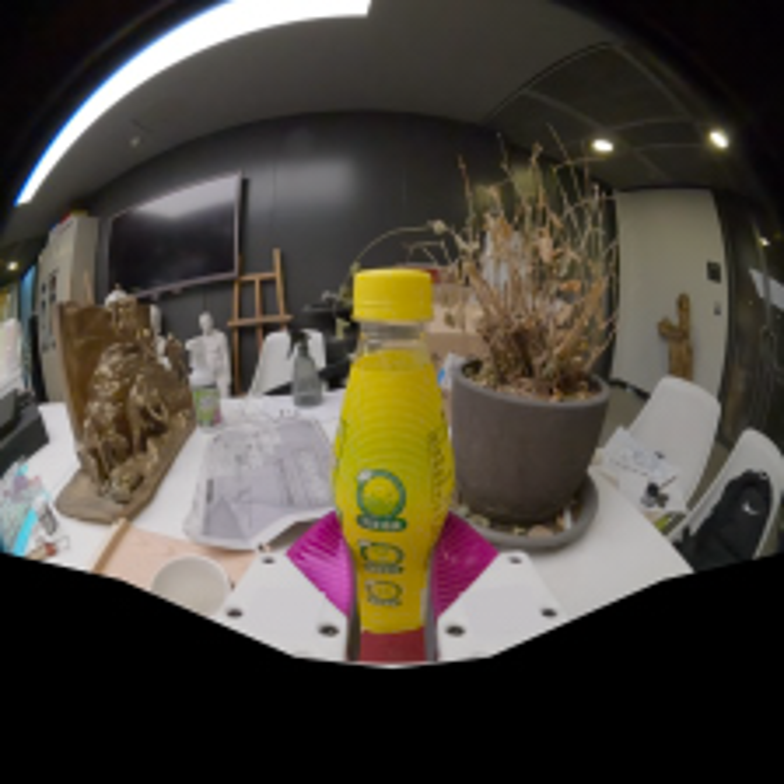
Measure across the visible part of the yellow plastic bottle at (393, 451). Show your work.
Physical size ≈ 4.0 cm
Endpoints: (337, 451), (449, 451)
Size in the image = 449 − 337 = 112 px
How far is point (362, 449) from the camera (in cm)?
10.1
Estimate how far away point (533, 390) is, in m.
0.355
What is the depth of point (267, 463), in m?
0.522
